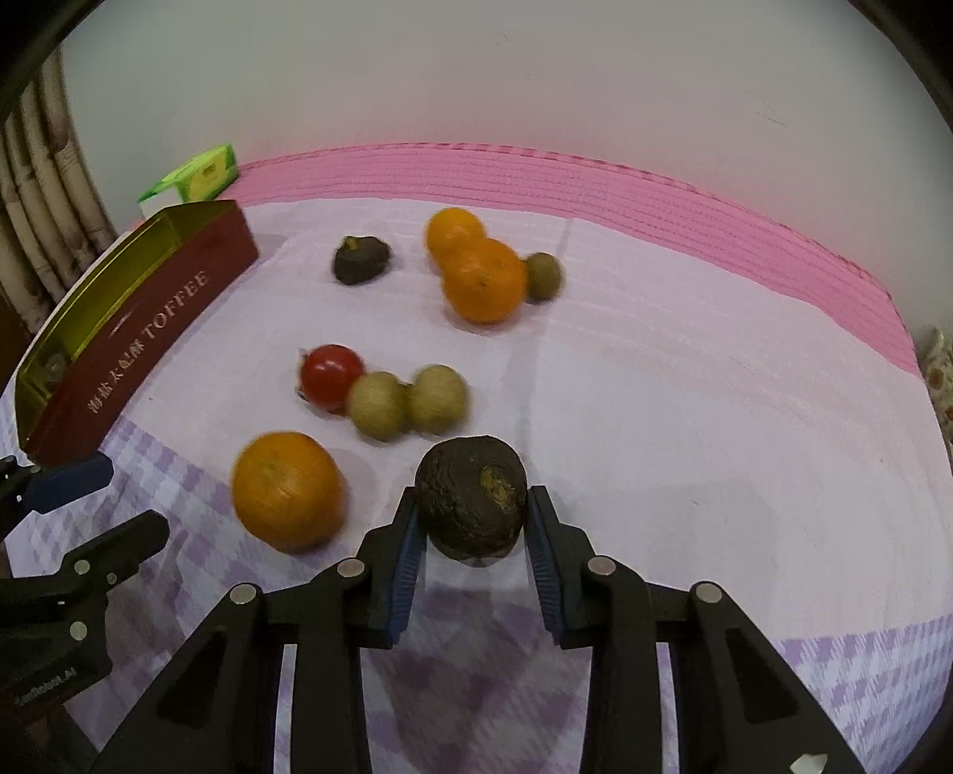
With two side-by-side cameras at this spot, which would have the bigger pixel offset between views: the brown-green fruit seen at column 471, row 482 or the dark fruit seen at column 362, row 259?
The brown-green fruit
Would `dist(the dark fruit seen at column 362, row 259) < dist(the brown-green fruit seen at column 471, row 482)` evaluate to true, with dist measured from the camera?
No
